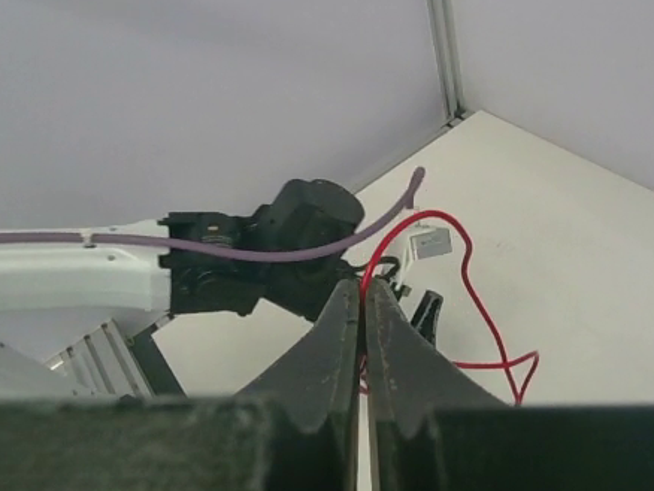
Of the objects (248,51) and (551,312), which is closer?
(551,312)

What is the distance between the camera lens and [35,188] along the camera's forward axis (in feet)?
2.544

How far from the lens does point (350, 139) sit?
3.367ft

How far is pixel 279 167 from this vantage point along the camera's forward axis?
976mm

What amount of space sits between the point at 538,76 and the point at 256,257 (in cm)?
64.6

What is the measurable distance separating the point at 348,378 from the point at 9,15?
0.726m

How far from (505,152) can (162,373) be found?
651mm

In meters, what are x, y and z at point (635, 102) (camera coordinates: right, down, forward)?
(0.425, -0.197, 0.763)

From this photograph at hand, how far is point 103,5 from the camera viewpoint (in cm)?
70.2

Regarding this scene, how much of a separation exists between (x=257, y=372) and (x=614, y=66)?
0.642m

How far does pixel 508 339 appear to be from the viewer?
734 mm

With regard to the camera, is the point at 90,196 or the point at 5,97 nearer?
the point at 5,97

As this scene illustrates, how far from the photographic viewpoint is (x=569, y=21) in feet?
2.545

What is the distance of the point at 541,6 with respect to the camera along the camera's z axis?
2.640ft

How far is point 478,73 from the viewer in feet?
3.327

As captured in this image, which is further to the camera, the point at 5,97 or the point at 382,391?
the point at 5,97

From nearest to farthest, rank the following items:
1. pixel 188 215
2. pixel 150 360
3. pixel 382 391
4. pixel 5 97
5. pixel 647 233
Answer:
1. pixel 382 391
2. pixel 188 215
3. pixel 5 97
4. pixel 647 233
5. pixel 150 360

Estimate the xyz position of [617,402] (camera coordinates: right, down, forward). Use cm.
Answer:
(32.9, 17.7, 64.2)

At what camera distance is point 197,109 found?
0.840m

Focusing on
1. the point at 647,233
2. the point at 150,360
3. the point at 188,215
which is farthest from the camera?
the point at 150,360

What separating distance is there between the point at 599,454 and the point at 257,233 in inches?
18.30

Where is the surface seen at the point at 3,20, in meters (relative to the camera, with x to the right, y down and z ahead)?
(-0.358, -0.251, 0.657)

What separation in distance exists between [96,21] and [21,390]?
43.5 centimetres
